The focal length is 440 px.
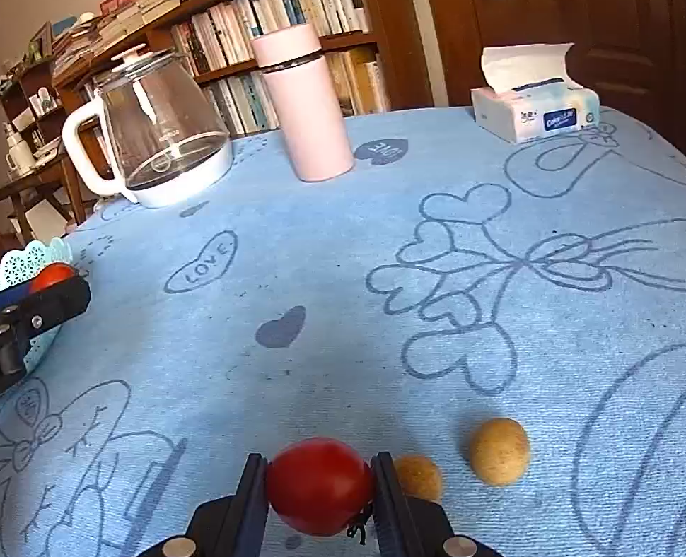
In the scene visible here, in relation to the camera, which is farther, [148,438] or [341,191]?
[341,191]

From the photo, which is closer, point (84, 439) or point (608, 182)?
point (84, 439)

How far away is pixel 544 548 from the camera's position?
128 millimetres

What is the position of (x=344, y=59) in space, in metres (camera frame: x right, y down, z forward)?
(0.012, -0.602, 1.084)

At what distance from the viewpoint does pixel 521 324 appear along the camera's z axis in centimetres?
22.5

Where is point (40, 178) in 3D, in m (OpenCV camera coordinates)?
(-1.454, -0.562, 1.730)

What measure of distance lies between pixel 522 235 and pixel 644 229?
0.336 feet

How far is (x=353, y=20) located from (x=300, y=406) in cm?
110.6

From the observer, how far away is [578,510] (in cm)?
13.7

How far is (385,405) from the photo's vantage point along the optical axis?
0.203 metres

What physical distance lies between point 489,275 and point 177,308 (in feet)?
0.735

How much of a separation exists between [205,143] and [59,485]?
419 millimetres

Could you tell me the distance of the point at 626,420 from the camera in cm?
16.2

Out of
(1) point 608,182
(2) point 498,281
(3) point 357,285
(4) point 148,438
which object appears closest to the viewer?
(4) point 148,438

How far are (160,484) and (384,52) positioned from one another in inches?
42.81

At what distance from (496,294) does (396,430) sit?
0.108m

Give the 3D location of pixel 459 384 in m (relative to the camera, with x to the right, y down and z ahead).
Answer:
(0.057, 0.050, 0.204)

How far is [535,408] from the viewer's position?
18.1 cm

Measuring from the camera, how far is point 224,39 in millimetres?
1220

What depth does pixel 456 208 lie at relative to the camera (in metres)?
0.335

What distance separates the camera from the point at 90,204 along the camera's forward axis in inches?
85.21

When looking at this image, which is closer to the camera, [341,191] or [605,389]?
[605,389]

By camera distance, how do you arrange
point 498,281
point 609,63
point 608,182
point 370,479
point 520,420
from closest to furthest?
point 370,479
point 520,420
point 498,281
point 608,182
point 609,63
